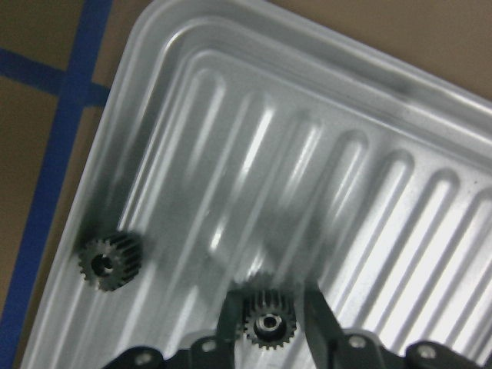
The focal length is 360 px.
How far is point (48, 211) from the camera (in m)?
0.147
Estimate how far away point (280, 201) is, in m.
0.145
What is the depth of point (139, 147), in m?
0.140
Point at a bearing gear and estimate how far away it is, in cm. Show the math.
Location: (110, 264)
Endpoints: (80, 271), (140, 254)
Span in pixels = sqrt((140 - 80)^2 + (271 - 254)^2) = 62 px
Physical span ≈ 2.4 cm
Depth = focal length * physical span / span in pixels = 360 * 2.4 / 62 = 13.9 cm
